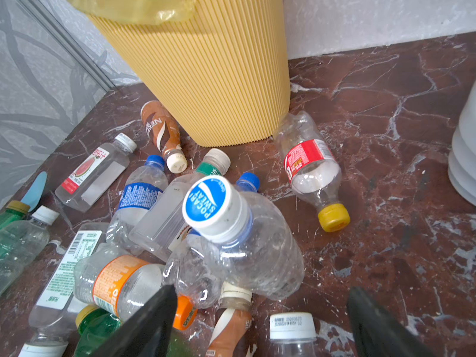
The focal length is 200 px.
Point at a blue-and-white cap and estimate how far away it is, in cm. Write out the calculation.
Position in the image: (216, 208)
Edges: (191, 187), (239, 233)
Span in pixels = √((239 - 191)² + (233 - 187)²) = 66 px
Real span ≈ 3.6 cm
Distance = focal length · real span / span in pixels = 200 · 3.6 / 66 = 10.9 cm
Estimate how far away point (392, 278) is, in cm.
19.9
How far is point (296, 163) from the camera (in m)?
0.235
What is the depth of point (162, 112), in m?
0.397
